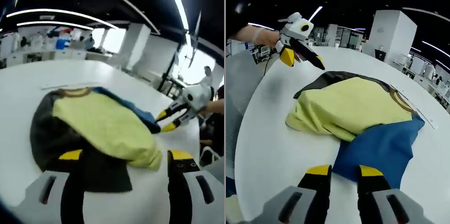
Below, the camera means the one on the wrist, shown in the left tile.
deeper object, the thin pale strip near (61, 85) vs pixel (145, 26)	Pixel (145, 26)
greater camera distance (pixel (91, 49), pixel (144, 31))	Pixel (144, 31)
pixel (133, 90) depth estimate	0.5m
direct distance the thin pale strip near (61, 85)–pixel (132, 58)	4.0m
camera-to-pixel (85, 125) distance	0.2m
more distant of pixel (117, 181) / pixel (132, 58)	Pixel (132, 58)
